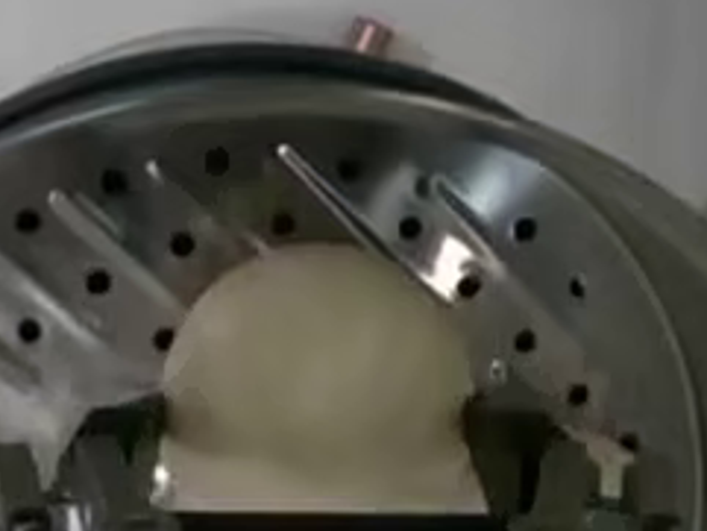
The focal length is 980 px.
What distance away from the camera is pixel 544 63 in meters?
0.42

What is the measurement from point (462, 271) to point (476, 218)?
0.02 m

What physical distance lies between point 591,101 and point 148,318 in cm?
24.3

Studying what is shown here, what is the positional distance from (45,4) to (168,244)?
0.16m

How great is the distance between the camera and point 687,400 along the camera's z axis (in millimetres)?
301

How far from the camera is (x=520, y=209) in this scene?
0.903 ft

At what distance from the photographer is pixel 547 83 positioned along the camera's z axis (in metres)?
0.43

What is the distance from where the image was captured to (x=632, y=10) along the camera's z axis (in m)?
0.43

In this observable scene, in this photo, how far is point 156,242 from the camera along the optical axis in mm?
261

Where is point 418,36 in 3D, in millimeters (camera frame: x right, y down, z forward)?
(27, -97, 409)

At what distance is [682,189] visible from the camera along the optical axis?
0.45m

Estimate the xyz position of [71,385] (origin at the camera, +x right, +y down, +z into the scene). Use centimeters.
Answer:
(-8.2, 3.5, 27.8)

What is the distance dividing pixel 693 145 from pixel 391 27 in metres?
0.15

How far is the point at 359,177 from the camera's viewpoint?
265mm

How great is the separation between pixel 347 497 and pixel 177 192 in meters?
0.09

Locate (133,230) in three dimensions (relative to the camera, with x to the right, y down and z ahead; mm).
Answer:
(-60, -10, 259)

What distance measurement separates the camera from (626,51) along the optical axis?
43.1 centimetres
